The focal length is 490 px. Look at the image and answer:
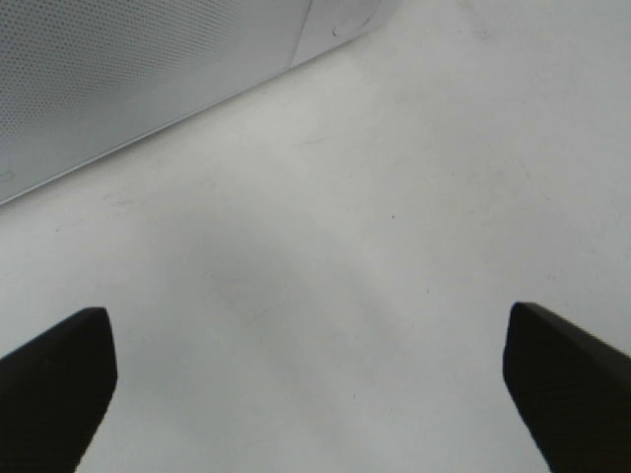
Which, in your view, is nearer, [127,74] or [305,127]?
[127,74]

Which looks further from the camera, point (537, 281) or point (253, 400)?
point (537, 281)

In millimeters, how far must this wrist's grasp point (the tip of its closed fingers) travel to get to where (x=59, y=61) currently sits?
154

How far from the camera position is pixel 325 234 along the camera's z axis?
0.311 meters

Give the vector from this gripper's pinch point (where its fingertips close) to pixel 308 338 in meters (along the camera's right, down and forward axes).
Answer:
(-0.003, 0.041, 0.168)

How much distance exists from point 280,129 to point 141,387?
17.7 centimetres

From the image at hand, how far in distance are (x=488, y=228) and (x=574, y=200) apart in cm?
7.7

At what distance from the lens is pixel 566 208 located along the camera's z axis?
1.170ft

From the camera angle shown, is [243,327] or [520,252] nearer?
[243,327]

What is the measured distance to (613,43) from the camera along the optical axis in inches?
16.54

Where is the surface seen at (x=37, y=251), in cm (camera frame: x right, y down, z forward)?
(-15.2, 2.0, 27.1)

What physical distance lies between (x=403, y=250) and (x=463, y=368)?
0.081 metres

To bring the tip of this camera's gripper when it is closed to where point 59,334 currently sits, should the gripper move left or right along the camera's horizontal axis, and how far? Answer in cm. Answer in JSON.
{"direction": "left", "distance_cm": 5.2}

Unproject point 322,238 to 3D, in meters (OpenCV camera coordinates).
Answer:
(0.006, 0.015, 0.309)

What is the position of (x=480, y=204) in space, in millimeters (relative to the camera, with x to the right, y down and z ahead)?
(117, -7, 342)

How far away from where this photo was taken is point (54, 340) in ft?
0.321

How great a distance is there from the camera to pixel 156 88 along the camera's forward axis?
0.824ft

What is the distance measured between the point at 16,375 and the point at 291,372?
20.9 centimetres

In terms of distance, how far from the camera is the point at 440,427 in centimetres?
29.0

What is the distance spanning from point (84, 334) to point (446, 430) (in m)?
0.247

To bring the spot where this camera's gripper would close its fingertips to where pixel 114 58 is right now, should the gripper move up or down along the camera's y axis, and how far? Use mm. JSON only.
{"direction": "up", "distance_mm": 99}

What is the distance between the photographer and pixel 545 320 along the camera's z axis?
0.349 feet

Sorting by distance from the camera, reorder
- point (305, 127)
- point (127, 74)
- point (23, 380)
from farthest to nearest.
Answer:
point (305, 127)
point (127, 74)
point (23, 380)

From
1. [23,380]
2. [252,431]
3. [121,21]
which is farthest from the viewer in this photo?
[252,431]

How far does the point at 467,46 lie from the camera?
384mm

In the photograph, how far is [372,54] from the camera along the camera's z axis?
36.2cm

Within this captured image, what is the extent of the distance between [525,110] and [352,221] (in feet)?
0.564
